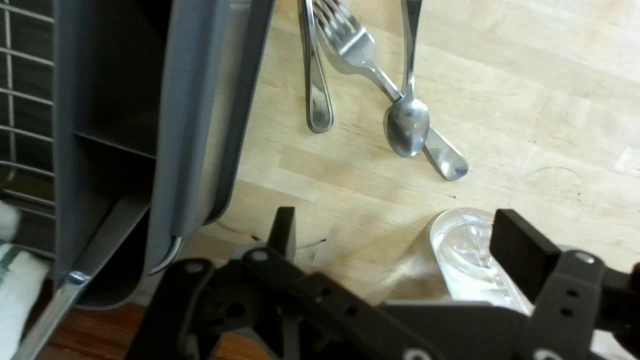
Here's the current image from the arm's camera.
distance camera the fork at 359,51 ~29.5 cm.
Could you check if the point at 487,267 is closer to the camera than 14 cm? No.
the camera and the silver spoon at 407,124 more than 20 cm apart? Yes.
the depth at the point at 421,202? ~34.6 cm.
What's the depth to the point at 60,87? ~17.0 cm.
